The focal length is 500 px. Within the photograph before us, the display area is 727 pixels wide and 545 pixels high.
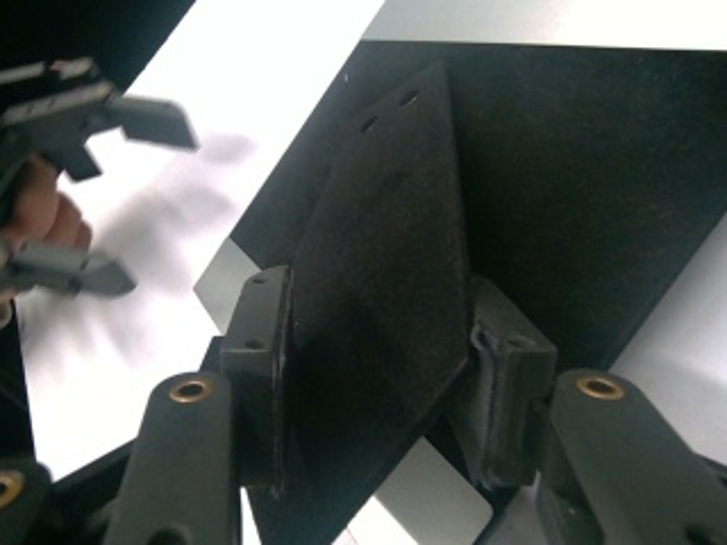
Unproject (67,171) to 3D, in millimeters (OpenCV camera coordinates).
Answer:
(-155, -53, 245)

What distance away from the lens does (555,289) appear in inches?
3.99

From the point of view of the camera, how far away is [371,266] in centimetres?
11.0

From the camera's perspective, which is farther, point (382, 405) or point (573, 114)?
point (573, 114)

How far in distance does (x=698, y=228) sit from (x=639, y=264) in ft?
0.037

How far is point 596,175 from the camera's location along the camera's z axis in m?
0.109

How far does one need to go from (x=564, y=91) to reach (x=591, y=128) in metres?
0.019

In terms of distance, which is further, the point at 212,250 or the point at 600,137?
the point at 212,250

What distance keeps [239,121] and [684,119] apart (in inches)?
8.97

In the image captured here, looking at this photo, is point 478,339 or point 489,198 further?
point 489,198

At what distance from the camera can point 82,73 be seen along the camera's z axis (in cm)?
22.6

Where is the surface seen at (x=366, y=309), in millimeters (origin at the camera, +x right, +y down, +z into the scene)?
(0, 8, 101)

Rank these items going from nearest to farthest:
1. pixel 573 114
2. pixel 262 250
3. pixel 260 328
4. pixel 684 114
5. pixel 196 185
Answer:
pixel 260 328, pixel 684 114, pixel 573 114, pixel 262 250, pixel 196 185

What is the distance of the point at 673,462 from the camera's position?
5.5 cm

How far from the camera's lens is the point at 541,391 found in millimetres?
72

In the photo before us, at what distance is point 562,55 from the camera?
14.0 cm

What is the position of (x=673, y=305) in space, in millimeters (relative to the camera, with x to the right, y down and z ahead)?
(62, 7, 105)

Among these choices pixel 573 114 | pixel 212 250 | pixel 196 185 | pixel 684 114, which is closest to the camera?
pixel 684 114

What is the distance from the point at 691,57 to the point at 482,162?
0.049 m

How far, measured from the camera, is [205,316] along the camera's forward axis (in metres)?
0.207

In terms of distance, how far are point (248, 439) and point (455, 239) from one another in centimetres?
5.2

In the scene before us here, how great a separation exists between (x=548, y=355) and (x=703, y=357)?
0.177 feet

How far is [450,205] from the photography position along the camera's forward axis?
0.336 feet
